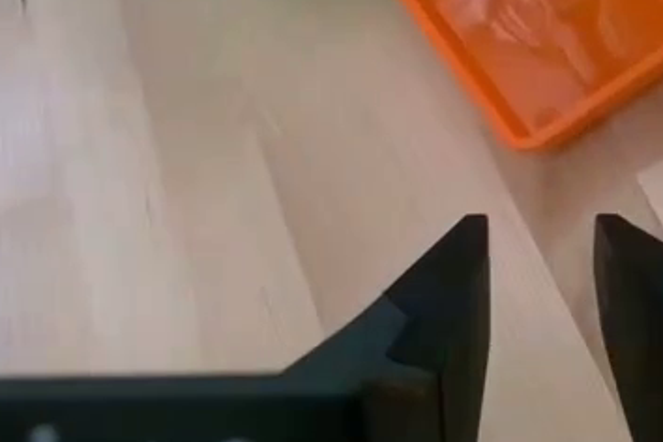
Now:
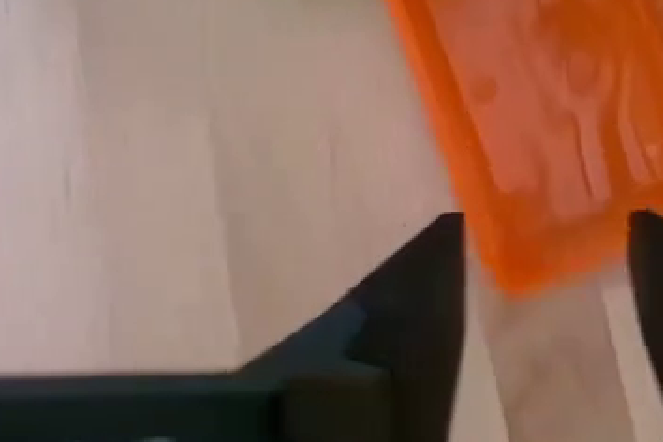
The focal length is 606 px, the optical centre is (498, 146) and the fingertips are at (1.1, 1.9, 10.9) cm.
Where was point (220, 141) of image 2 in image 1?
[269, 144]
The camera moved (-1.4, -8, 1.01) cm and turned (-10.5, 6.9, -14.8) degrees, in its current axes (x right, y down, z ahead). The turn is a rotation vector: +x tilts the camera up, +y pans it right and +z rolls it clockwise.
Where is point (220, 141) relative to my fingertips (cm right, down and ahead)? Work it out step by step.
Match in image 1: (269, 144)
Lens distortion: small
With the camera's turn undone = (269, 144) rotated by (10.5, -6.9, 14.8) degrees = (198, -45)
Parallax in y = -45 − 141 = -186 px
Pixels from centre = -45 − 146 = -191 px
Depth = (focal length × move down − pixels from centre × move ahead) / parallax = (606 × (-8) − (-191) × 1.01) / (-186) = (-4848 − (-192.91)) / (-186) = -4655.09 / (-186) = 25.0 cm
Right of the camera = (x − centre x) × depth / focal length = (220 − 498) × 25.0 / 606 = -11.5 cm
Down from the camera = (y − centre y) × depth / focal length = (141 − 146) × 25.0 / 606 = -0.2 cm
Offset = (right, down, depth) − fingertips = (-11.5, -0.2, 25.0) − (1.1, 1.9, 10.9) = (-12.6, -2.1, 14.1) cm
Is that point where the fingertips would close? no
